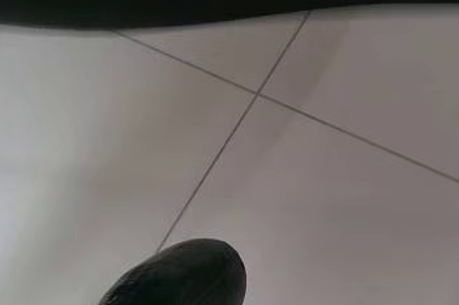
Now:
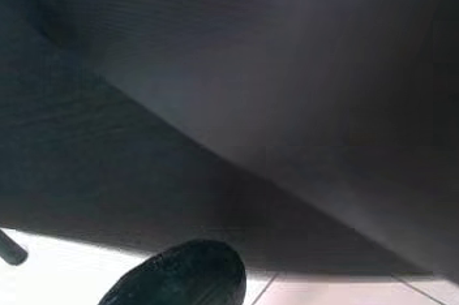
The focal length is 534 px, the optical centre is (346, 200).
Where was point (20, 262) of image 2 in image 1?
out of view
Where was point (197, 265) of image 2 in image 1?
on the gripper
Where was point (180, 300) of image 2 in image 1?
on the gripper
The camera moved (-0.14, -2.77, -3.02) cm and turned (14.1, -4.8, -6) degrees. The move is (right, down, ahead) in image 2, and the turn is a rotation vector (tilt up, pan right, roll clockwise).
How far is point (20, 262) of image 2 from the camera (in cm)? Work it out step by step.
Same point in image 1: out of view, so can't triangulate
Estimated depth ≈ 85.6 cm
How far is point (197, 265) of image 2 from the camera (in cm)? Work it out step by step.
Same point in image 1: it moves with the camera, so can't triangulate
Estimated depth ≈ 8.3 cm
